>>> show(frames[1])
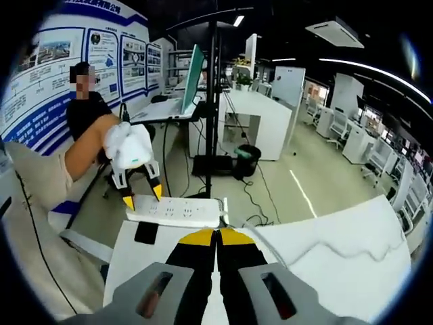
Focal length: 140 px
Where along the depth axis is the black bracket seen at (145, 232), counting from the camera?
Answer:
0.9 feet.
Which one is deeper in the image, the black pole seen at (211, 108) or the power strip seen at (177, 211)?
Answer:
The black pole.
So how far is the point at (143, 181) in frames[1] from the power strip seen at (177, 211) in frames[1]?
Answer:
4.5 feet.
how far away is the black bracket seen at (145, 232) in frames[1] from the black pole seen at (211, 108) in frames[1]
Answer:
1.8 feet.
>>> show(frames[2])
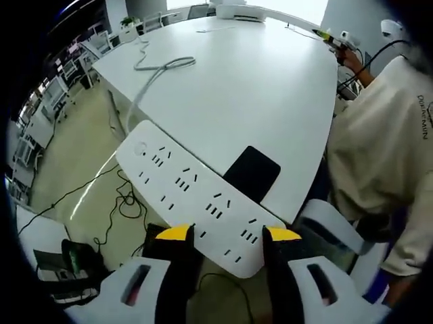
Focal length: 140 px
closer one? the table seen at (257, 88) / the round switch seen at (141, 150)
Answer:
The round switch.
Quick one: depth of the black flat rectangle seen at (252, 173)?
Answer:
0.5 feet.
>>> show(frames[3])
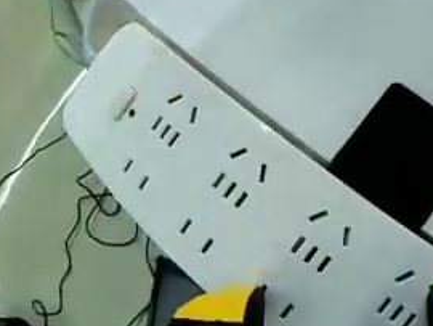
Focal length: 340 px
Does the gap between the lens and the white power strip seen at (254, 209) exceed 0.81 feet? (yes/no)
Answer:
No.
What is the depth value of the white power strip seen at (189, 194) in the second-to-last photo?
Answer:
0.4 feet.
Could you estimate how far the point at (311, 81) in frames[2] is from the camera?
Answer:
0.9 feet.
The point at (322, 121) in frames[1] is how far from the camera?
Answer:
9.5 feet.
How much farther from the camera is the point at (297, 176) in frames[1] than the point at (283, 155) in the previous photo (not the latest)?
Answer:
4.8 feet.
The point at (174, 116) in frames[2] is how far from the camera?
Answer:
0.6 feet.
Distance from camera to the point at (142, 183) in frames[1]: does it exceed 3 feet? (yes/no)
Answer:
Yes.
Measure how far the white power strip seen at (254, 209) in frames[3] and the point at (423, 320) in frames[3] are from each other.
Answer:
0.3 feet.
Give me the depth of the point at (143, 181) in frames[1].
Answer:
4.7 feet.
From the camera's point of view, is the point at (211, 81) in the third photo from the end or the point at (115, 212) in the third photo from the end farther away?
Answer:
The point at (115, 212) in the third photo from the end.
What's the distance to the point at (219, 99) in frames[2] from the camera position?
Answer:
0.7 feet.
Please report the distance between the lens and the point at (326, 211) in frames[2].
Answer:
0.8 feet.
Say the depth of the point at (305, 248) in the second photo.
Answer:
0.2 feet.
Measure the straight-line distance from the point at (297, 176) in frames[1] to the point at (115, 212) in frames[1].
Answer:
7.0 feet.
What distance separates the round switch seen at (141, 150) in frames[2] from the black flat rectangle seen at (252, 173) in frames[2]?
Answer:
0.4 feet.
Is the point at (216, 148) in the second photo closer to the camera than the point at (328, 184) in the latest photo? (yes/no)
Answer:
No.
